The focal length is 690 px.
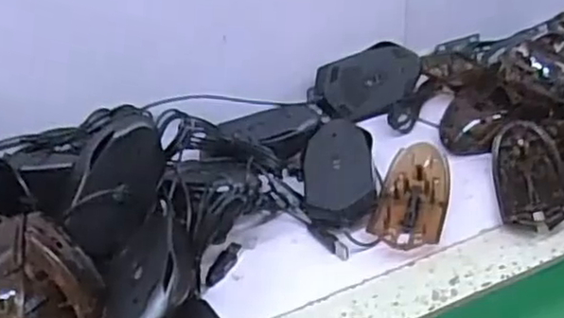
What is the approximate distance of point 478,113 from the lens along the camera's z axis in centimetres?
66.6

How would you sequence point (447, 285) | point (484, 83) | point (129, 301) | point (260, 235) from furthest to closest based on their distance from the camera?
point (484, 83), point (260, 235), point (447, 285), point (129, 301)

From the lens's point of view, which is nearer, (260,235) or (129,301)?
(129,301)

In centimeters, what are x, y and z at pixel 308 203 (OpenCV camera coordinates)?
(2.3, 3.9, 59.3)

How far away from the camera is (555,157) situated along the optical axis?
61.1 cm

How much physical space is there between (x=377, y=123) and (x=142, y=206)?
0.257m

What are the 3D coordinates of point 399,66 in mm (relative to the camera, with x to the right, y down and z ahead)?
(122, -95, 713)

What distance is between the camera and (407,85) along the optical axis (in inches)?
28.35

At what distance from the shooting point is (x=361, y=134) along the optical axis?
24.76 inches

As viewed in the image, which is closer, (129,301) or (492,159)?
(129,301)

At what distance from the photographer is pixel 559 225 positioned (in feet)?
1.901

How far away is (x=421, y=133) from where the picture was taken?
0.689m

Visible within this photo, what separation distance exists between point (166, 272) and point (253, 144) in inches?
7.39

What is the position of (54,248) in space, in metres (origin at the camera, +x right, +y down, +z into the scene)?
(-0.156, 0.061, 0.479)

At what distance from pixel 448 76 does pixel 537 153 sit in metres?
0.164

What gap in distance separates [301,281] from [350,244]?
51 mm

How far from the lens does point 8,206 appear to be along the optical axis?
557mm

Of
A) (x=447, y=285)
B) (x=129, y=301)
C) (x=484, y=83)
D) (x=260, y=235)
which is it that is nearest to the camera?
(x=129, y=301)

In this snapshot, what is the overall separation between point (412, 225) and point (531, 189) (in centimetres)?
11.4

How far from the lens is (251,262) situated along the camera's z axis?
1.890 ft

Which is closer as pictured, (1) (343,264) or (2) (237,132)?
(1) (343,264)

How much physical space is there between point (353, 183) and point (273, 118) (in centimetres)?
11.9

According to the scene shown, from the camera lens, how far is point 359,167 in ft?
1.981
